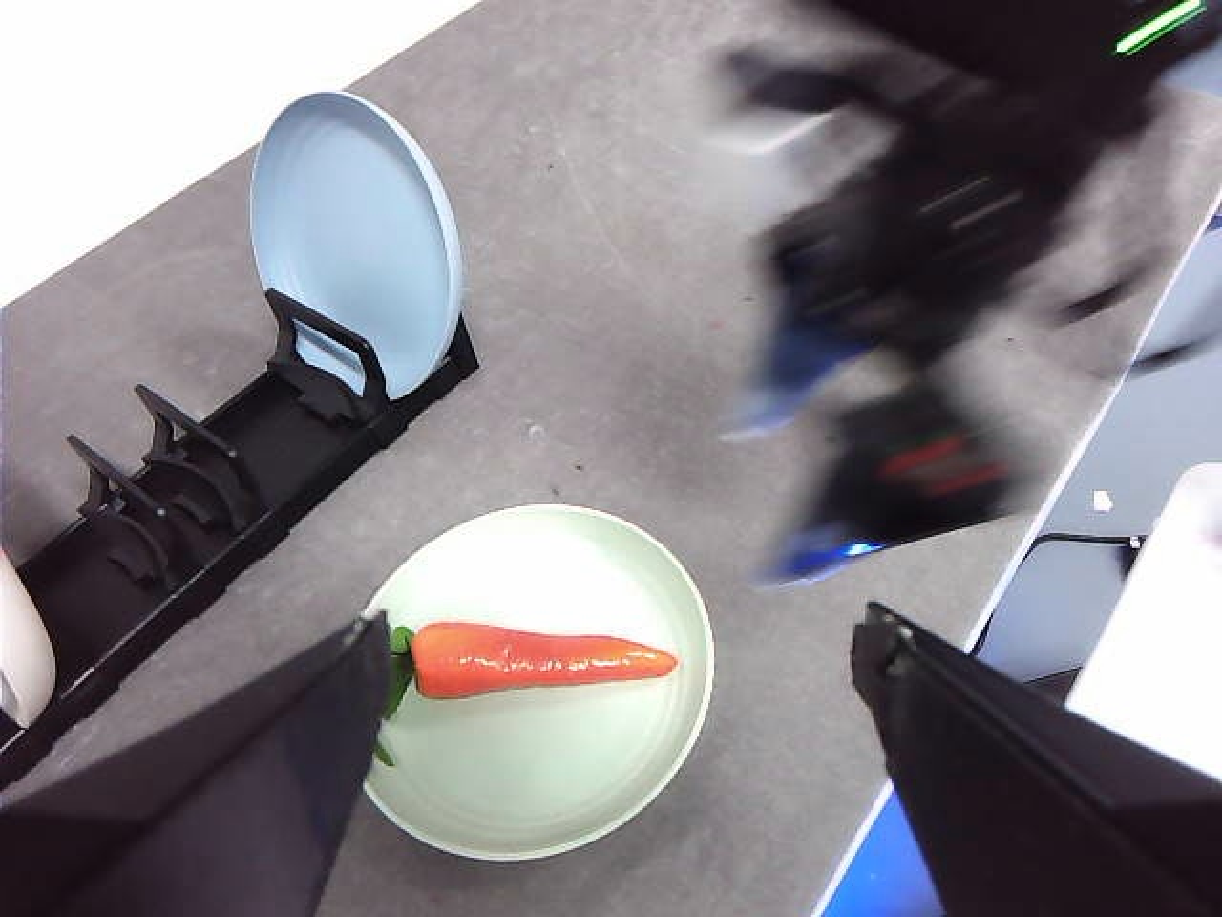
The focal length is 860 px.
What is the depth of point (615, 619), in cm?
49.3
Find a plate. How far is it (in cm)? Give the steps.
Location: (531, 772)
Endpoints: (536, 856), (544, 506)
Size in pixels = sqrt((544 - 536)^2 + (856 - 506)^2) = 350 px
True size ≈ 19.7 cm
Depth = focal length * true size / size in pixels = 860 * 19.7 / 350 = 48.4 cm
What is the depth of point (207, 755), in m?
0.087
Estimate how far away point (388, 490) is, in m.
0.575
